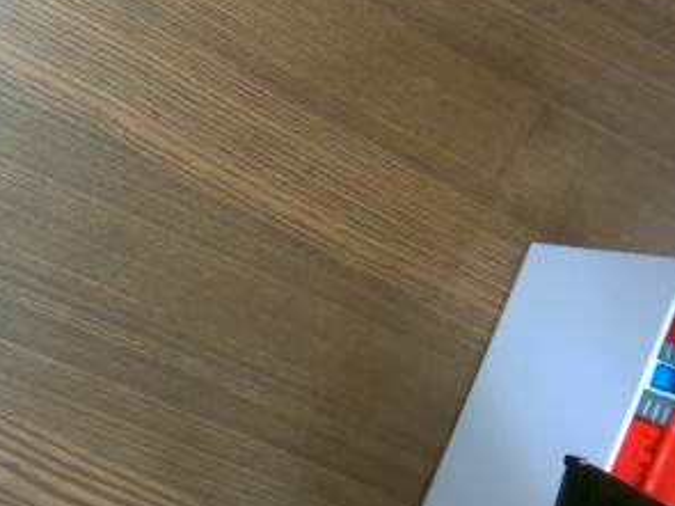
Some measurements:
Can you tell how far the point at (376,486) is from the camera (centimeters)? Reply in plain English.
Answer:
The point at (376,486) has a depth from the camera of 33.0 centimeters.
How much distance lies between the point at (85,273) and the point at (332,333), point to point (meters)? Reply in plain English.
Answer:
The 3D distance between the point at (85,273) and the point at (332,333) comes to 0.106 meters.
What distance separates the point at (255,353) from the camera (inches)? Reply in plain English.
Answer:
The point at (255,353) sits 12.2 inches from the camera.
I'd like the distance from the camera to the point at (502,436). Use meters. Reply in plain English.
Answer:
The z-distance from the camera to the point at (502,436) is 0.305 meters.
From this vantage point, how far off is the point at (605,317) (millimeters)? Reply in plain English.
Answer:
Measured from the camera, the point at (605,317) is 279 millimeters away.
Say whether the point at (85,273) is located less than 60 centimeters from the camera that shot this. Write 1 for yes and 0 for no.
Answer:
1
